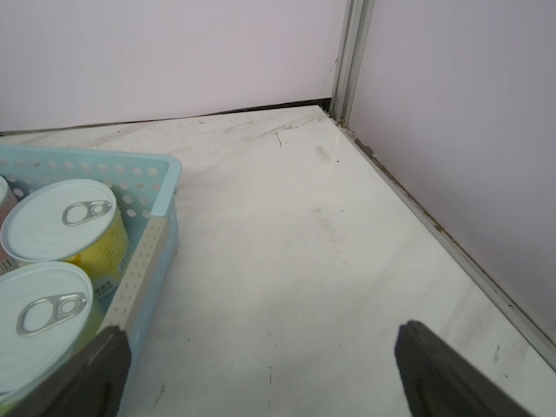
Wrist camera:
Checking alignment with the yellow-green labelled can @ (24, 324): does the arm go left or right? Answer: Left.
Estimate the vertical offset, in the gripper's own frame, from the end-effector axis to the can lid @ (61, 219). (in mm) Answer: 37 millimetres down.
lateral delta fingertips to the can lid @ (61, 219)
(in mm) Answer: 153 millimetres to the left.
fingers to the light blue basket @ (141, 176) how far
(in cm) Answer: About 19.5 centimetres.
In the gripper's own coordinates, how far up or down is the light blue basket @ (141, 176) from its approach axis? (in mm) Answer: 25 millimetres down.
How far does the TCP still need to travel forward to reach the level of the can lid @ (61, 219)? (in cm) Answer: About 11.8 centimetres.
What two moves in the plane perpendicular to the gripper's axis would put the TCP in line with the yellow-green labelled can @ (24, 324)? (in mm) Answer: 134 millimetres to the left, then 55 millimetres down.
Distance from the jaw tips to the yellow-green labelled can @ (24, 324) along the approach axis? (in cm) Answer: About 4.7 centimetres.
